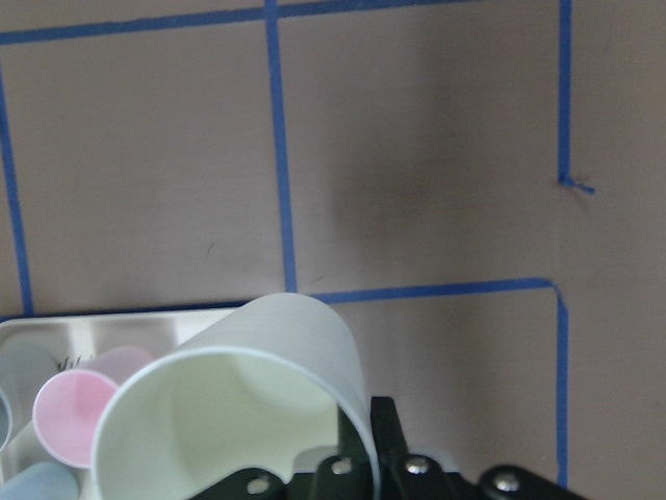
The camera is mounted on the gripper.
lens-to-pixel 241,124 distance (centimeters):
40.6
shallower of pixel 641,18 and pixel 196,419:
pixel 196,419
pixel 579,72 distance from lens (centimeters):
41.0
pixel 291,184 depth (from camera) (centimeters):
41.2
